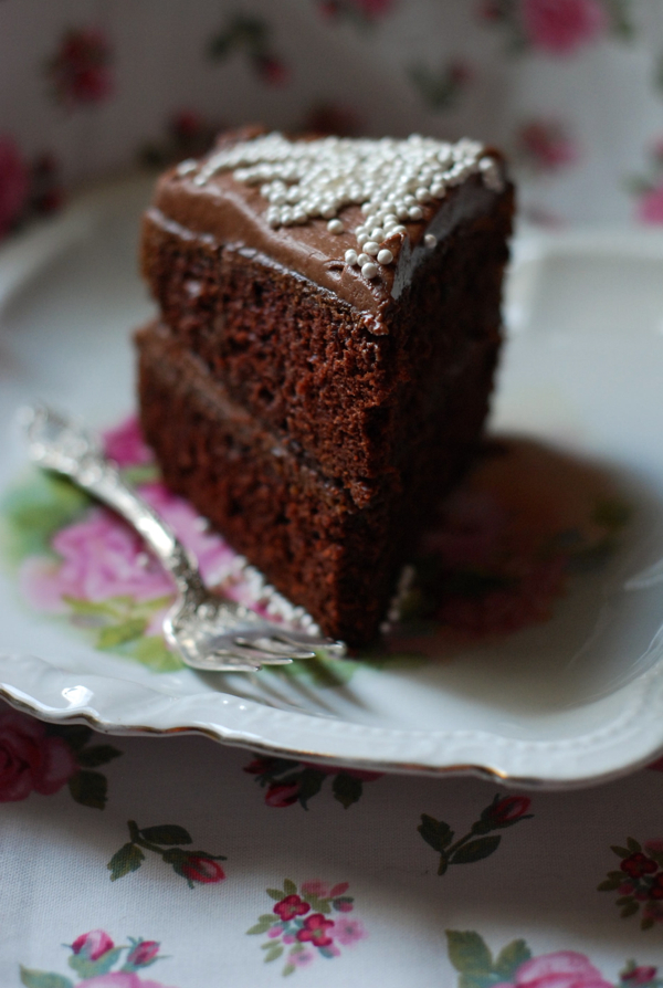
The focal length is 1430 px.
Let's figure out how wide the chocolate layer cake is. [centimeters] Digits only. 7.4
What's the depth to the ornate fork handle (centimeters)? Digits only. 33.3
